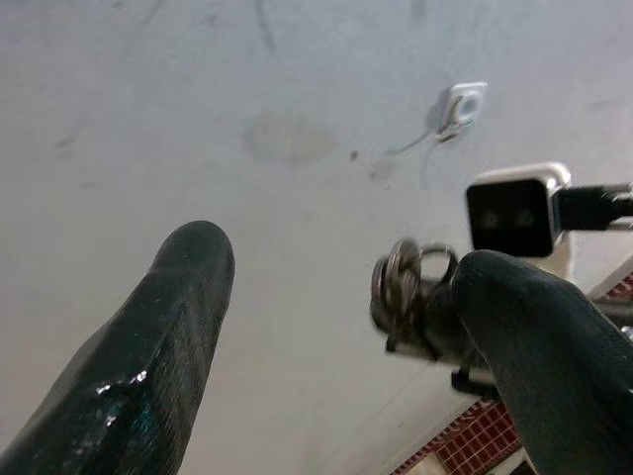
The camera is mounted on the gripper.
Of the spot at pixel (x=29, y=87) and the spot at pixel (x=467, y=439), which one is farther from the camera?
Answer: spot at pixel (x=467, y=439)
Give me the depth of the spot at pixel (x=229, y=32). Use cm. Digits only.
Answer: 26.1
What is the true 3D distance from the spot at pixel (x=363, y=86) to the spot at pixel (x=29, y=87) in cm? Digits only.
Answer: 23.3
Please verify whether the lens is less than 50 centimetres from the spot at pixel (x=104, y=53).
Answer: Yes
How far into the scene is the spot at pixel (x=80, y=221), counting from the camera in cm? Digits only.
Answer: 29.4
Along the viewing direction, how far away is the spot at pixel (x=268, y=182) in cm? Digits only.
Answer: 35.2
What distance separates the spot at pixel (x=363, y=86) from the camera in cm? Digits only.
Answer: 33.6
